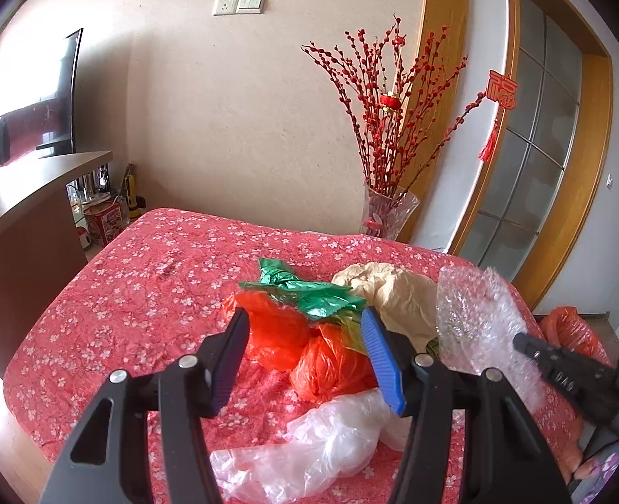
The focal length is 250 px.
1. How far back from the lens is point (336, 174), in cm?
82.1cm
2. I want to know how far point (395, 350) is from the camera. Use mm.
83mm
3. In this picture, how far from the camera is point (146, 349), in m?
0.174m
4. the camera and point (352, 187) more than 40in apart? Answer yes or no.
no
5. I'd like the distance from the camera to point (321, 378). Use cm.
14.9cm
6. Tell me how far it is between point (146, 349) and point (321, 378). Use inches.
6.0in
